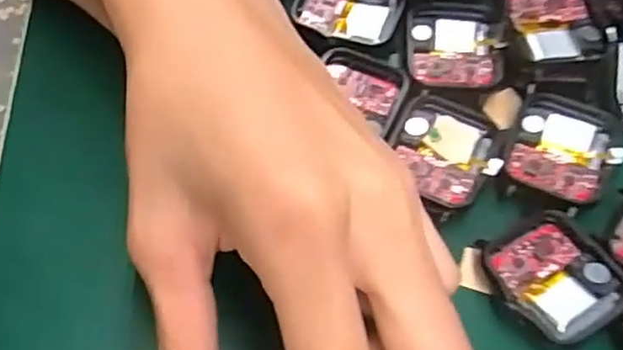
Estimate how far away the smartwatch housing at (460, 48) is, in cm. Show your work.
Edge pixels: (404, 46), (504, 46)
Physical span ≈ 4.0 cm
Span in pixels = 504 − 404 = 100 px
Focal length ≈ 630 px
Depth = focal length × physical span ÷ span in pixels = 630 × 4.0 ÷ 100 = 25.2 cm
